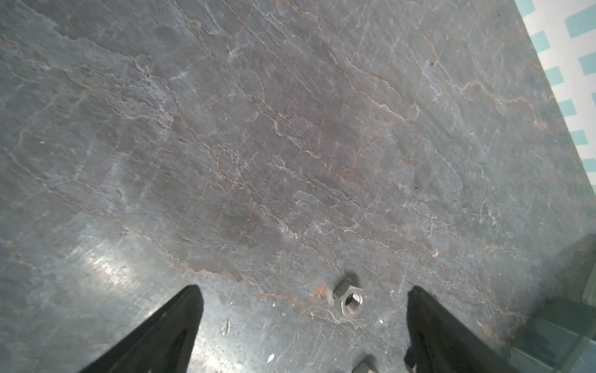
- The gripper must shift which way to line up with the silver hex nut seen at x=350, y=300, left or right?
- Right, that's it.
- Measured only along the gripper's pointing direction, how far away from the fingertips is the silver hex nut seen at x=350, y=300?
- 5.8 centimeters more.
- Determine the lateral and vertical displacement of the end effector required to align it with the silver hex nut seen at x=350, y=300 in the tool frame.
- It's 4.4 centimeters right and 8.3 centimeters down.
